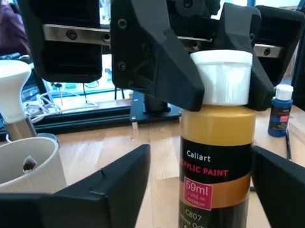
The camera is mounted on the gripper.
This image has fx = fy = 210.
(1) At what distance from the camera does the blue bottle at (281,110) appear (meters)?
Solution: 0.384 m
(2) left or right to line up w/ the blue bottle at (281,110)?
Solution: right
